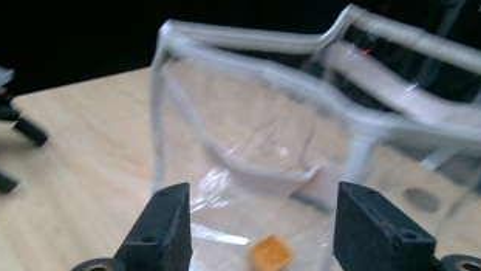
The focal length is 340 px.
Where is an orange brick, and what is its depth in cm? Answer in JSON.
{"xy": [272, 254], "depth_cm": 33.0}
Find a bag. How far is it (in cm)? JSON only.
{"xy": [242, 36], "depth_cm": 25.7}
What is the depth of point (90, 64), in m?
1.385
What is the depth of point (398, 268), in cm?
7.0
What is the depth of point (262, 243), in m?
0.335
